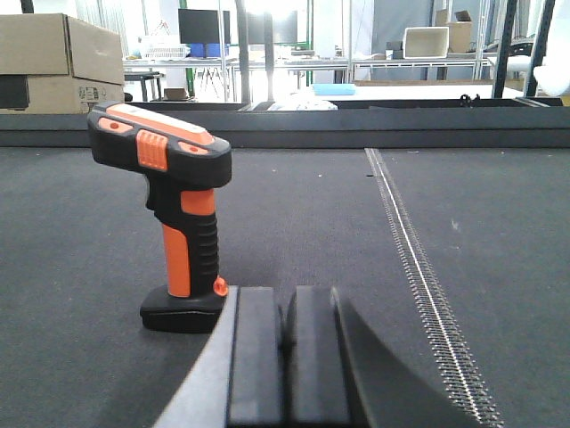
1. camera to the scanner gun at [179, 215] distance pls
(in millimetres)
Around 353 millimetres.
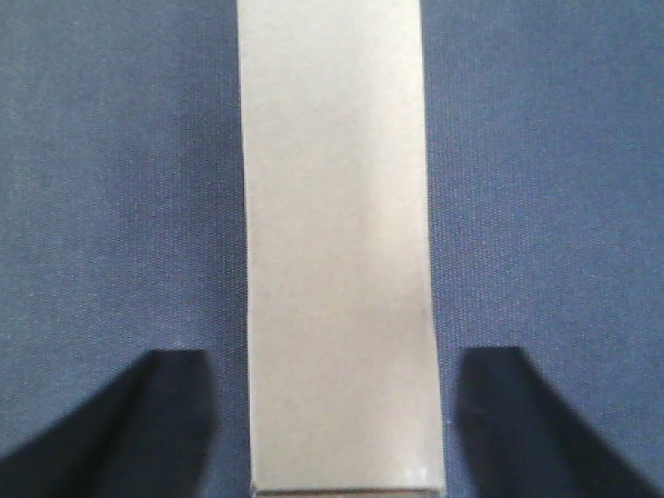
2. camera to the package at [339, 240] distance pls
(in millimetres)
Around 129 millimetres.
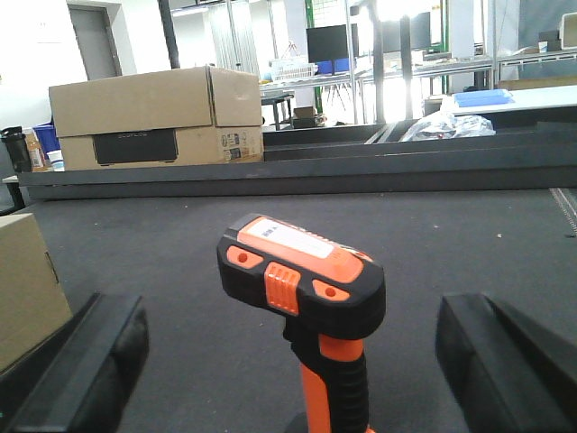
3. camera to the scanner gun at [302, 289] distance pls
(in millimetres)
Around 263 millimetres.
